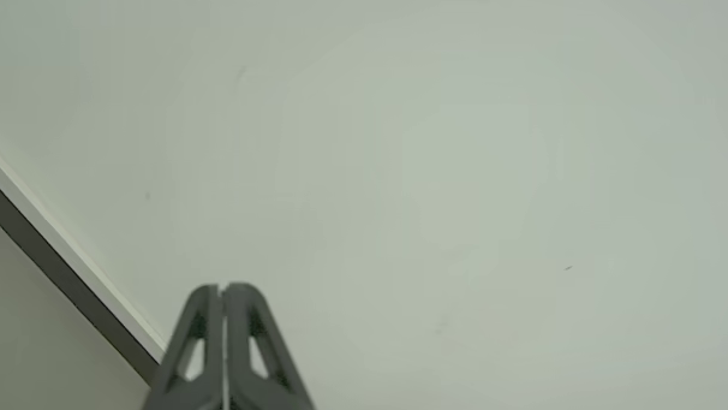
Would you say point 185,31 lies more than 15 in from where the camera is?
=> Yes
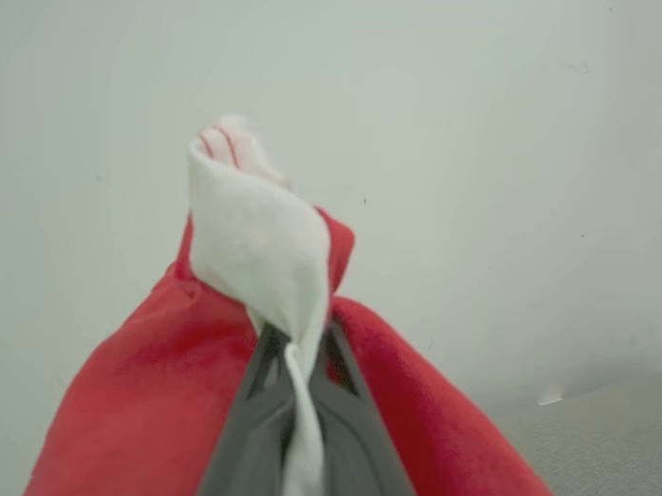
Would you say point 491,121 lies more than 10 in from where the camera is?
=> Yes
